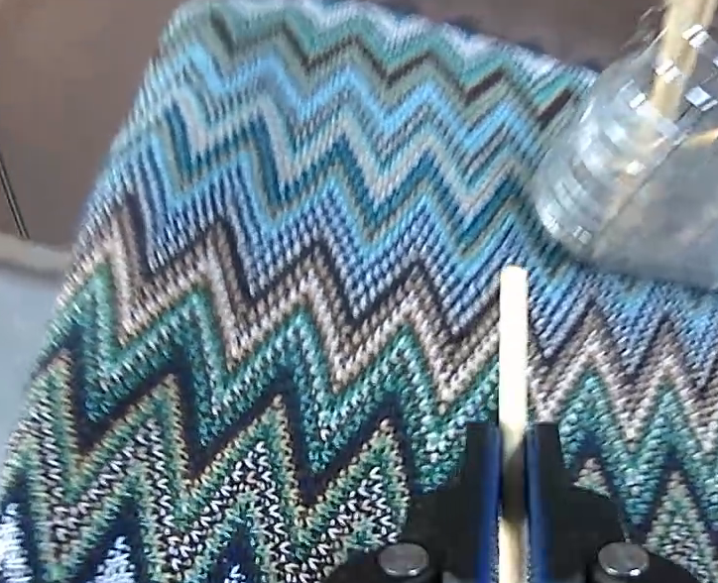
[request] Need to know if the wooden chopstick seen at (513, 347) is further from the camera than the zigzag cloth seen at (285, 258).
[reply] no
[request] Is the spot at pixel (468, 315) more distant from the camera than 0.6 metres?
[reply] no
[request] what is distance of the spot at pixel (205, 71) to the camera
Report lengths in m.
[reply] approximately 0.29 metres
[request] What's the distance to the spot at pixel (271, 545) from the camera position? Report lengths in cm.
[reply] approximately 19 centimetres
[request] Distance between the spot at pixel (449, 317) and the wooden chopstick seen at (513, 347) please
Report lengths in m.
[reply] approximately 0.13 metres
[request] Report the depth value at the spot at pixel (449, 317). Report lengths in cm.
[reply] approximately 25 centimetres
